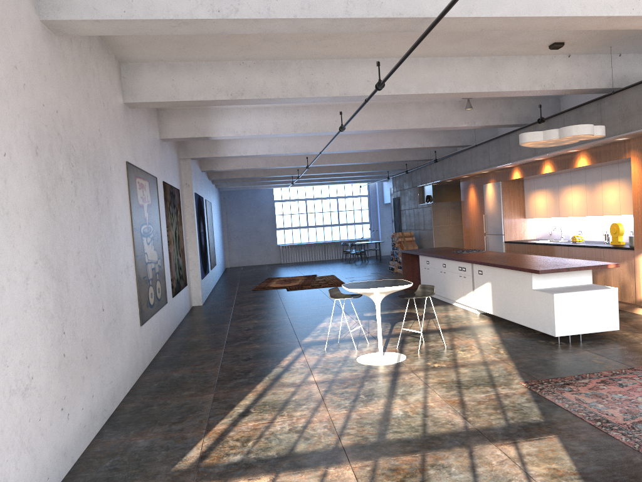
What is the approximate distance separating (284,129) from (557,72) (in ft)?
15.8

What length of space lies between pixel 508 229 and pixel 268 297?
236 inches

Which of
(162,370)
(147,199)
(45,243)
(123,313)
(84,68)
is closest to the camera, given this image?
(45,243)

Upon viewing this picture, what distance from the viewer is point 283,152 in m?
13.3

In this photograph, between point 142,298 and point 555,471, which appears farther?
point 142,298

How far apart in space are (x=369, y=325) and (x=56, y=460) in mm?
5842

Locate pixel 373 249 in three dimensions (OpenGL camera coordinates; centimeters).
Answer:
(132, 17, -2504)

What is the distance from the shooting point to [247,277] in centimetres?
1985

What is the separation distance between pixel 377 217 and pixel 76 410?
23.1 m

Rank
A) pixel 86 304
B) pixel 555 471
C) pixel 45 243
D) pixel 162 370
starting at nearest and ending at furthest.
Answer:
pixel 555 471 < pixel 45 243 < pixel 86 304 < pixel 162 370

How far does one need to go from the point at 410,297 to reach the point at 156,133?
215 inches

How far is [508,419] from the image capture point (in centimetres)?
466

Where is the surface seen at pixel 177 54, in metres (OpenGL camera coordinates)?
(-2.10, 2.48, -6.95)

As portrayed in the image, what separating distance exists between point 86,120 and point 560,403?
5.18 m

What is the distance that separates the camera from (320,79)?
24.8 feet

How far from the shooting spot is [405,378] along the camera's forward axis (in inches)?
238

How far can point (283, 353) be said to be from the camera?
767cm

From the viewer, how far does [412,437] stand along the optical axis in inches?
174

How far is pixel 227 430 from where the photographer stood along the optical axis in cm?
485

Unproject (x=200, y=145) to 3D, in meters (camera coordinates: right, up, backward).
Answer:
(-3.35, 2.51, -12.94)

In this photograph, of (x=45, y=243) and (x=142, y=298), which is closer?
(x=45, y=243)

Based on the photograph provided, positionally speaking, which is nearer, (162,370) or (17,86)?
(17,86)

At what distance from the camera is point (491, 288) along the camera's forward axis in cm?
887
